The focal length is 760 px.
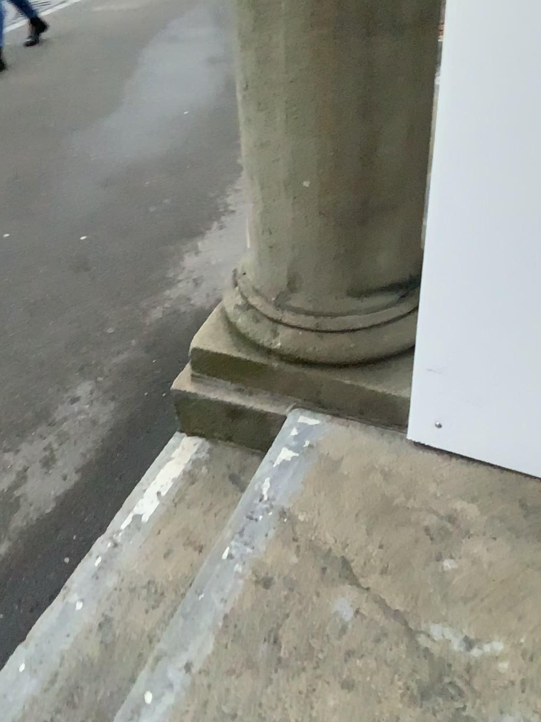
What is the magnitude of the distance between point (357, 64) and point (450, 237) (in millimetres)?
360

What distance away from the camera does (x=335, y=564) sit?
4.88 feet

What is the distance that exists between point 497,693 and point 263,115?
1117 millimetres

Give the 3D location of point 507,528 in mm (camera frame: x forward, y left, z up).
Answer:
(1525, -466, -328)

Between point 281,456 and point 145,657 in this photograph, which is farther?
point 281,456

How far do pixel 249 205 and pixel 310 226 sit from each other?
0.52ft

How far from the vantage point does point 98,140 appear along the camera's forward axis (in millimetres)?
3868

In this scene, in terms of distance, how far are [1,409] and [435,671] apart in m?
1.47

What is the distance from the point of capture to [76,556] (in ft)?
5.80

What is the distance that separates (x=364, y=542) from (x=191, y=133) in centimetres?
287

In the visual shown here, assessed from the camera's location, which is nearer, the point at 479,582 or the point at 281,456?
the point at 479,582

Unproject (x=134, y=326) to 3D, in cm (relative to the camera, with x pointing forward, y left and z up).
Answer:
(253, 46, 11)

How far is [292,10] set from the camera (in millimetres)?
1322

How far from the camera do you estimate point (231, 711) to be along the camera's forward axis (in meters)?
1.29

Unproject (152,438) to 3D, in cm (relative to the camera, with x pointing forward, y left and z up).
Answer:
(207, 32, -21)

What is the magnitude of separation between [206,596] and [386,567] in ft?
1.13

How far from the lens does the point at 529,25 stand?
1.09 meters

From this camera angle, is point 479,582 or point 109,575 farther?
point 109,575

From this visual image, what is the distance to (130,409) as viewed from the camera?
2.19 m

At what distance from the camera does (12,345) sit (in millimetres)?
2500

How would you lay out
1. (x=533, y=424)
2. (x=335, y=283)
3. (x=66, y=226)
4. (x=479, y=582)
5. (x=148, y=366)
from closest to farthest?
(x=479, y=582) → (x=533, y=424) → (x=335, y=283) → (x=148, y=366) → (x=66, y=226)

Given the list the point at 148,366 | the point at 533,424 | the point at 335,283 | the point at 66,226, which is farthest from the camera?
the point at 66,226

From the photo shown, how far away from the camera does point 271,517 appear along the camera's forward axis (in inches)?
62.3
